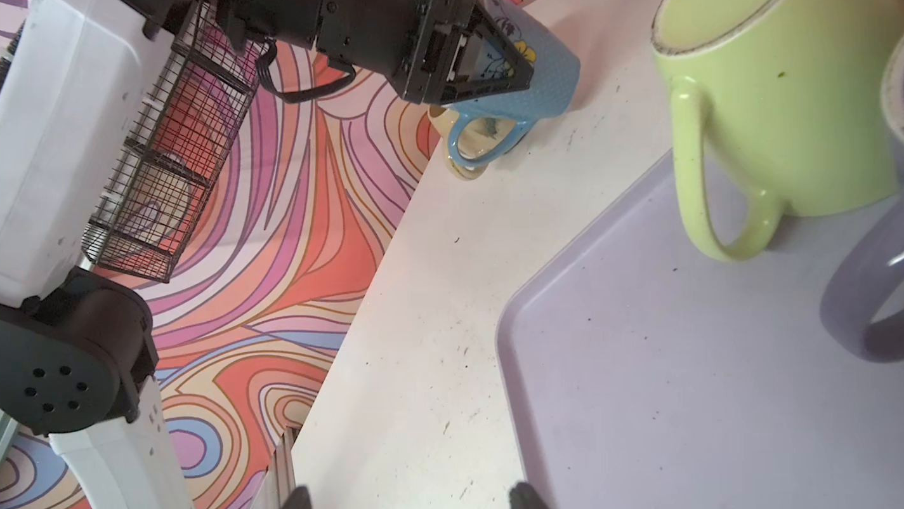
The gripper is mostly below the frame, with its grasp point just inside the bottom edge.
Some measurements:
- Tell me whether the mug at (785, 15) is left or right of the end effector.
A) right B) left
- A) right
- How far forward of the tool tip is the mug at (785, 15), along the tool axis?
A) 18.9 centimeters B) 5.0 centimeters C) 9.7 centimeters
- C) 9.7 centimeters
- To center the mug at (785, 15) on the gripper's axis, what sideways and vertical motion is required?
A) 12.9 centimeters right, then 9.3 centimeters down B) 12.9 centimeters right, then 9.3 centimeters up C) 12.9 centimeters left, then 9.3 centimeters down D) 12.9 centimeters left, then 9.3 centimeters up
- B) 12.9 centimeters right, then 9.3 centimeters up
